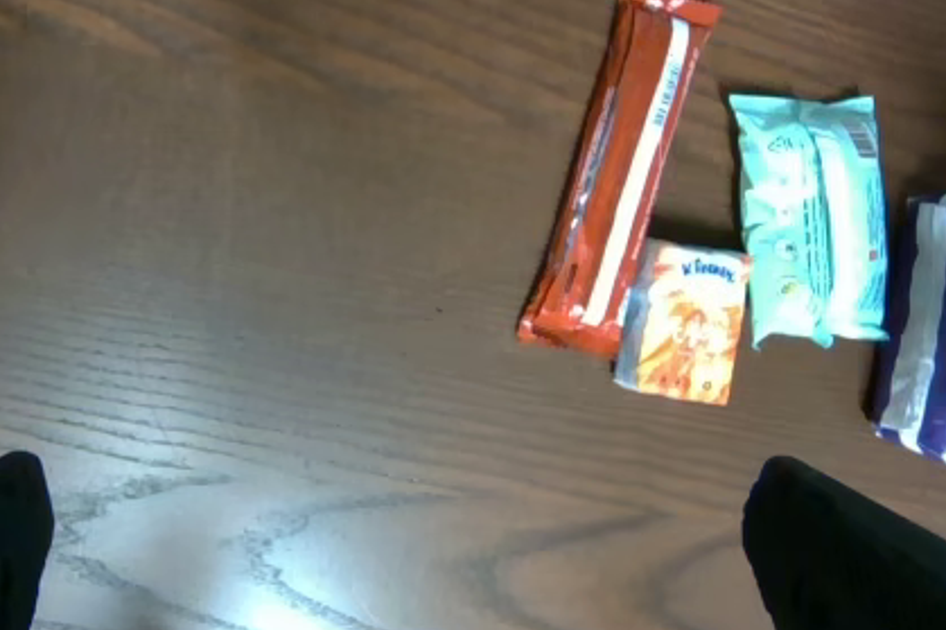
| the barcode seen at column 856, row 129 lateral displacement from the jaws | Right 21.8 cm |
| forward gap from the fingertips along the approach axis to the barcode seen at column 856, row 129 | 25.9 cm |
